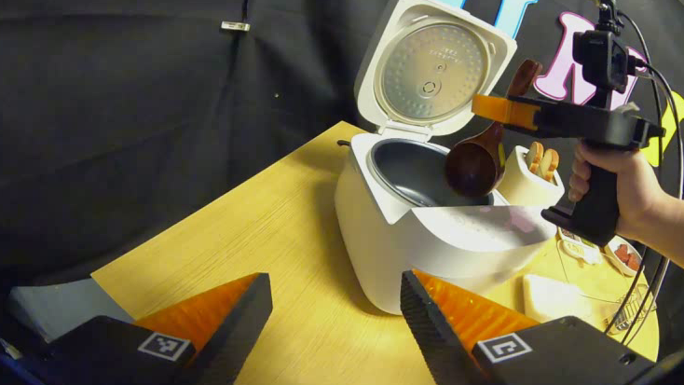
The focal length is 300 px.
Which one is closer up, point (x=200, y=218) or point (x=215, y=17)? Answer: point (x=200, y=218)
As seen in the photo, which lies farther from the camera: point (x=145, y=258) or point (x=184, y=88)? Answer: point (x=184, y=88)
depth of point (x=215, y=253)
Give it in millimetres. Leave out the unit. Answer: 357
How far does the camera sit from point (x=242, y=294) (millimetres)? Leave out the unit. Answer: 132
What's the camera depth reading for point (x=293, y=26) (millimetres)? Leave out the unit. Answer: 756
